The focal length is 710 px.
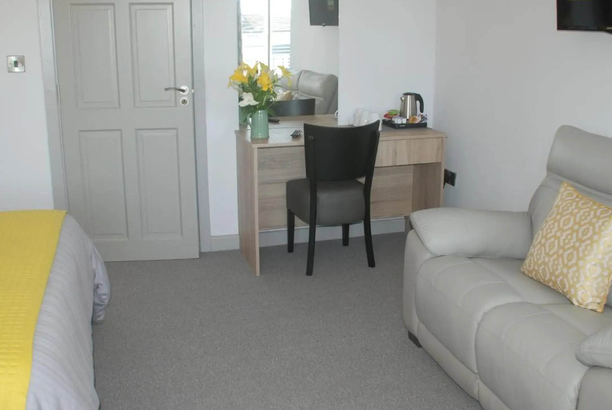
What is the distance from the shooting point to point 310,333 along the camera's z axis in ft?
11.0

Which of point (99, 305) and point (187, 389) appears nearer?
point (187, 389)

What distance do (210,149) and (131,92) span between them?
583 millimetres

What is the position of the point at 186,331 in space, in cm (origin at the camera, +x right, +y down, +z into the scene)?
(-56, 59, 338)

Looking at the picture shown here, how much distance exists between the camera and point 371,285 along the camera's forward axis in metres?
3.92

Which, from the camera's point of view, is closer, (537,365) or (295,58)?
(537,365)

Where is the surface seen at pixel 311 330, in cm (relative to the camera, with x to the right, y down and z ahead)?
(3, 59, 338)

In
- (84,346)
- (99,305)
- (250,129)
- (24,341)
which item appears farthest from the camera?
(250,129)

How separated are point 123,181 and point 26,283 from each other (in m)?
1.99

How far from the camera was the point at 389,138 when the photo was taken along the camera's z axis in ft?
13.9

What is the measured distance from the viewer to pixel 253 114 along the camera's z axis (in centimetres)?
414

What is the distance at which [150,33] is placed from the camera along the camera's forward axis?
414cm

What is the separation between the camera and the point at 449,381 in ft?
9.48

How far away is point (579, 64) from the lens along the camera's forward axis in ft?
10.7

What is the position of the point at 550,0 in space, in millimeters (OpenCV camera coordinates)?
(1191, -995, 3419)

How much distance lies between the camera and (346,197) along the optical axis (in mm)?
4031

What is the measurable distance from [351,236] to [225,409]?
2.23 metres

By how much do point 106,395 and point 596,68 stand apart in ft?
8.18

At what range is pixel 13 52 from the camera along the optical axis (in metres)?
4.05

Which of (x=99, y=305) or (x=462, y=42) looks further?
(x=462, y=42)

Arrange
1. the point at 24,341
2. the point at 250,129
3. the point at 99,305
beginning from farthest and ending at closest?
the point at 250,129 > the point at 99,305 > the point at 24,341

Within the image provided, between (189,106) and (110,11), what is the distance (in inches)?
27.3

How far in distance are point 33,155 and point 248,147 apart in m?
1.28
